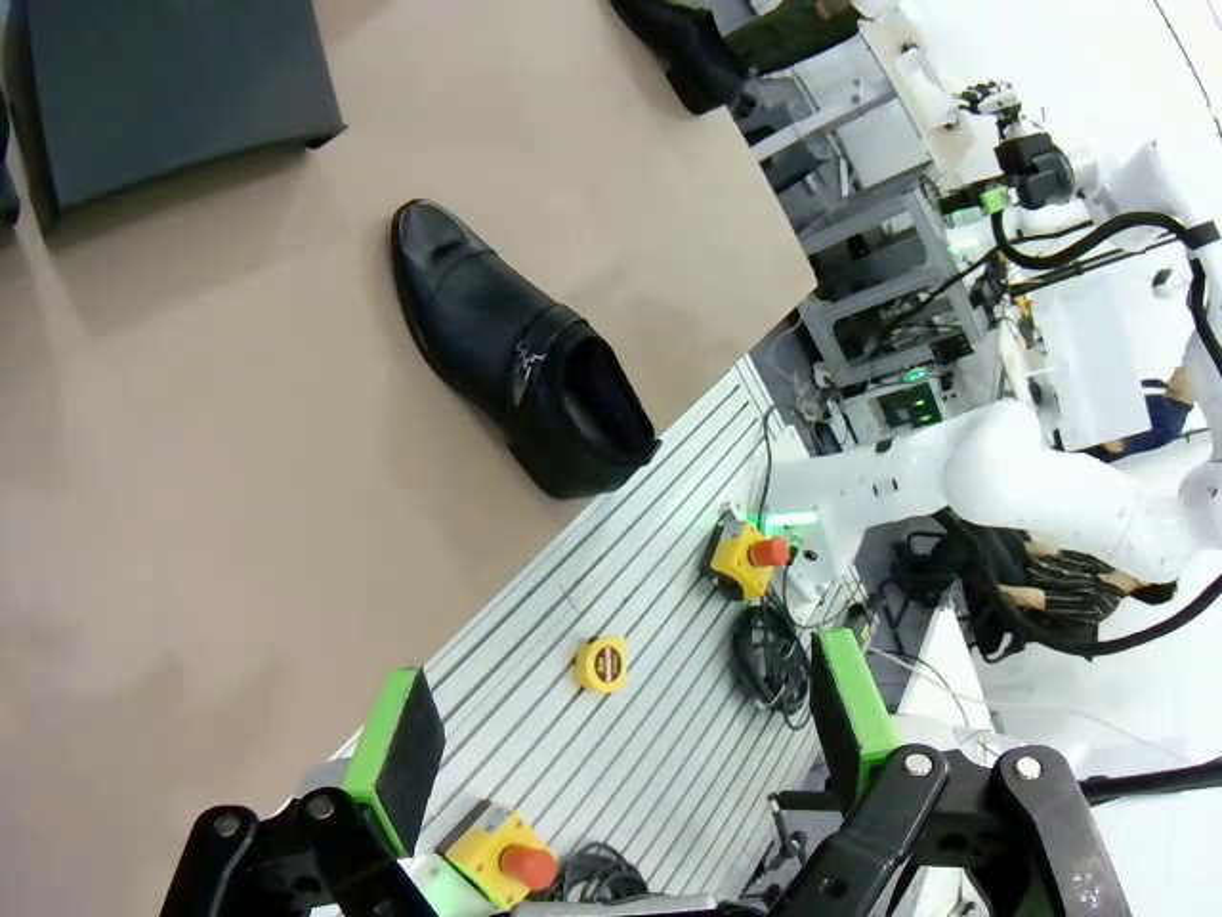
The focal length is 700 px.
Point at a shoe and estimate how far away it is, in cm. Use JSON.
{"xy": [516, 352], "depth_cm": 48.8}
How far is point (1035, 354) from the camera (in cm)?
250.0
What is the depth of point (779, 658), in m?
0.93
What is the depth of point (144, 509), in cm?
35.1
